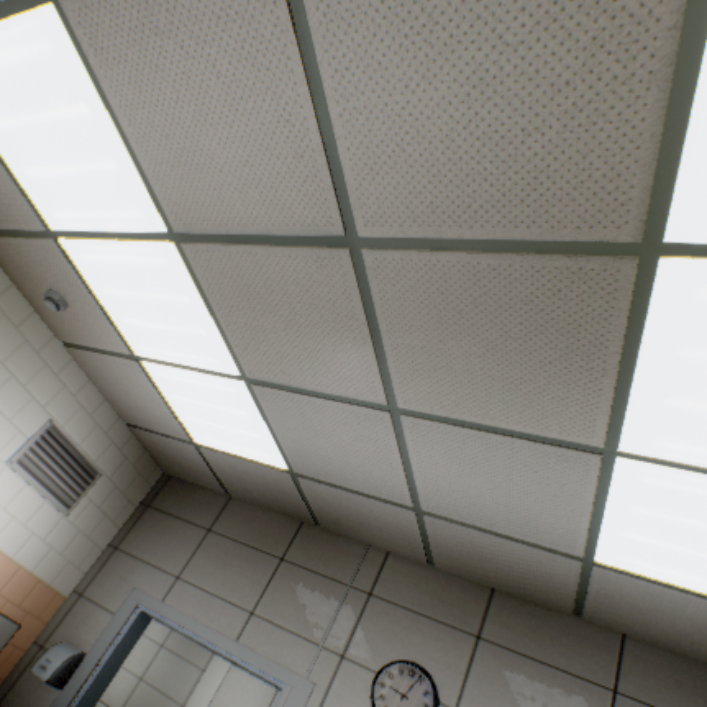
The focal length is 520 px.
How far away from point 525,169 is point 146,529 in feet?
14.8

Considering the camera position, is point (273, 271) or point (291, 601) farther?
point (291, 601)

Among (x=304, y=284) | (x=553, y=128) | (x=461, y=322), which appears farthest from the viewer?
(x=304, y=284)

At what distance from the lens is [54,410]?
4.07 m

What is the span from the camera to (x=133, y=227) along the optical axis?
265 centimetres

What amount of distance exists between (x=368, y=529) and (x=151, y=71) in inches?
127

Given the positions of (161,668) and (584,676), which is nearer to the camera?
(584,676)

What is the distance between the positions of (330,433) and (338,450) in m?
0.16

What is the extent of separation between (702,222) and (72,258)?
3074 mm

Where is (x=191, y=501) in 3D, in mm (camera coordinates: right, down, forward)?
(-1591, 1444, 4868)

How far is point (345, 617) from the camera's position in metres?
3.76

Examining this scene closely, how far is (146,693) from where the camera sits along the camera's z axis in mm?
6566

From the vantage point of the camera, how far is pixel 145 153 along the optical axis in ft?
7.47

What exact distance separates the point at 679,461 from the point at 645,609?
4.59 ft

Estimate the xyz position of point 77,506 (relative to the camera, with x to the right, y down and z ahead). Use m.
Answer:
(-2.45, 1.36, 4.34)

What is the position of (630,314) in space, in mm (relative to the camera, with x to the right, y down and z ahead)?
(917, -120, 1877)

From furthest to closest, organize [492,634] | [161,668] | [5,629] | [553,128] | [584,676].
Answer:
[161,668], [5,629], [492,634], [584,676], [553,128]

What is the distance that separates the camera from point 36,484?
3964 mm

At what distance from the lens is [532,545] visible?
10.3 ft

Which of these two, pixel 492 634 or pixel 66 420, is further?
pixel 66 420

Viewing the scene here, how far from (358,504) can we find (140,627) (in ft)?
7.36

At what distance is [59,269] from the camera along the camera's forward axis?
327 cm

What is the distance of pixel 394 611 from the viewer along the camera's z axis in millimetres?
3731
